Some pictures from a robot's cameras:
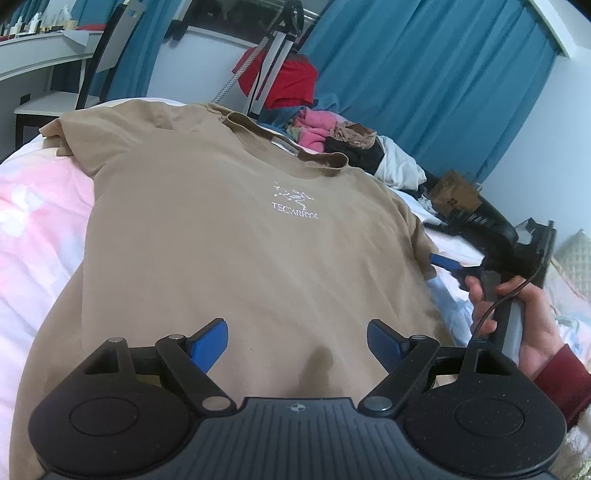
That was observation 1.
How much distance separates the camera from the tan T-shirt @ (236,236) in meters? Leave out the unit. 0.255
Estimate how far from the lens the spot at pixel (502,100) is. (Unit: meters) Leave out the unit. 1.264
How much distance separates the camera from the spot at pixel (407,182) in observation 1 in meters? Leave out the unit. 1.131
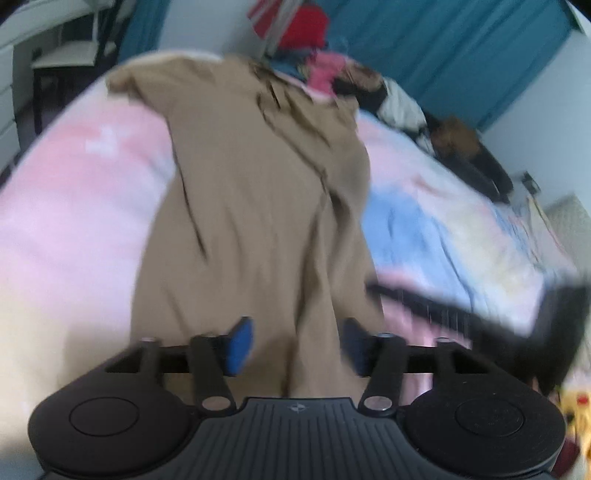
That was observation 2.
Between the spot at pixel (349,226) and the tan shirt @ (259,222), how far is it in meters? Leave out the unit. 0.126
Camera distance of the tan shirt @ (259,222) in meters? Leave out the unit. 0.312
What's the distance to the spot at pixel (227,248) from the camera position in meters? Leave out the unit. 0.274
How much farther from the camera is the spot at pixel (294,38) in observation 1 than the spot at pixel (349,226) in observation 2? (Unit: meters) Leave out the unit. 0.509
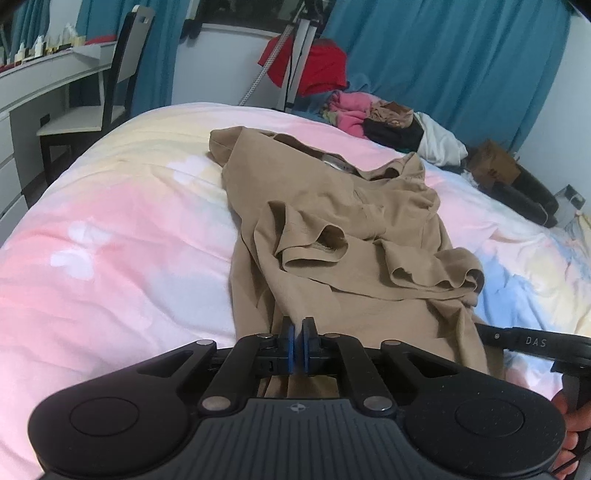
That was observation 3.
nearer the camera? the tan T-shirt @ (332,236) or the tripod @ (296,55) tan T-shirt
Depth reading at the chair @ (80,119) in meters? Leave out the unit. 0.829
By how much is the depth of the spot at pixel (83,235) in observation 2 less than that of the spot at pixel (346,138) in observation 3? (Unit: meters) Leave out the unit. 0.289
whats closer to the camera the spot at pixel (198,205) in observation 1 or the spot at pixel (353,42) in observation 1 spot at pixel (198,205) in observation 1
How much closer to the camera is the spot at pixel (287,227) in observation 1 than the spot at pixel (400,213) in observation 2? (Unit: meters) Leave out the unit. 0.195
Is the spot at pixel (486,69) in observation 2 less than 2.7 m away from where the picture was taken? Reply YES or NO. YES
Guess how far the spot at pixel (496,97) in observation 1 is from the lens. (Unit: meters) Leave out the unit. 1.259
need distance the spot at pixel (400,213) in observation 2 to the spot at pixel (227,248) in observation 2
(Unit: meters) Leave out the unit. 0.362
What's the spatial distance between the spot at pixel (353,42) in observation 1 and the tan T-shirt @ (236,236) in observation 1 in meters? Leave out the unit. 1.435
